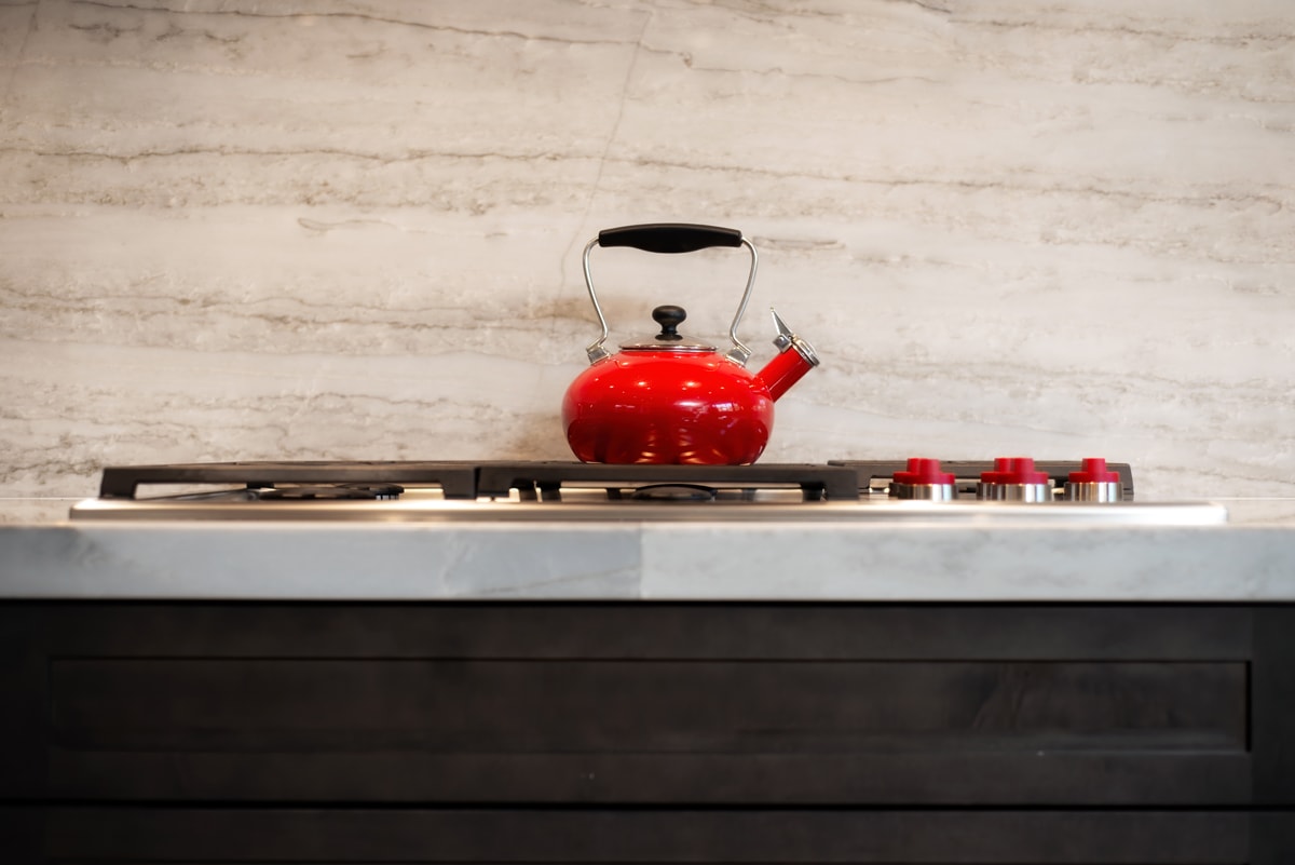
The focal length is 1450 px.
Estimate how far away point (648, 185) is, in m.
1.44
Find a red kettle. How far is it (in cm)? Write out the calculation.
Position in the image: (679, 376)
Endpoints: (640, 461), (738, 231)
Apparent size = √((738 − 640)² + (461 − 231)²) = 250 px
Physical size ≈ 21.1 cm
Depth = focal length × physical size / apparent size = 1450 × 21.1 / 250 = 122.4 cm
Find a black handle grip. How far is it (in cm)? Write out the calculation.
Position in the image: (669, 238)
Endpoints: (598, 238), (740, 238)
Apparent size = 740 − 598 = 142 px
Physical size ≈ 12.9 cm
Depth = focal length × physical size / apparent size = 1450 × 12.9 / 142 = 131.7 cm
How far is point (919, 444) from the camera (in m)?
1.45
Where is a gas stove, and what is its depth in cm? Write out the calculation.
Position in the image: (637, 496)
Endpoints: (78, 504), (1219, 512)
Apparent size = √((1219 − 78)² + (512 − 504)²) = 1141 px
Physical size ≈ 86.8 cm
Depth = focal length × physical size / apparent size = 1450 × 86.8 / 1141 = 110.3 cm
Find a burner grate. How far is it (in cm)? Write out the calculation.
Position in the image: (292, 475)
Endpoints: (104, 475), (474, 473)
Apparent size = √((474 − 104)² + (475 − 473)²) = 370 px
Physical size ≈ 28.1 cm
Depth = focal length × physical size / apparent size = 1450 × 28.1 / 370 = 110.1 cm
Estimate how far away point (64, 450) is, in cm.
143.5
